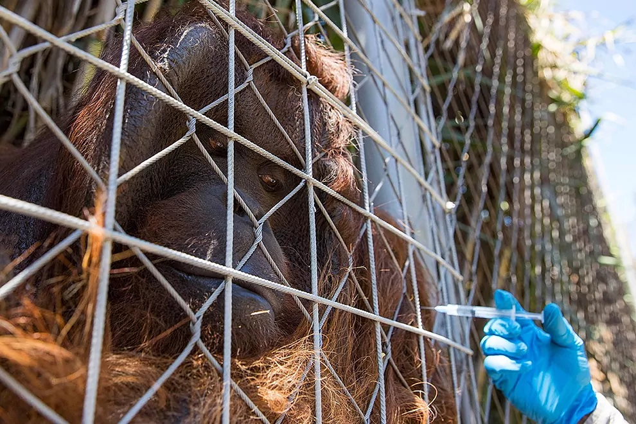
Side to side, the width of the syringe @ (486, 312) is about 1.1 centimetres.
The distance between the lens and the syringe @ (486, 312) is 87.8 centimetres.
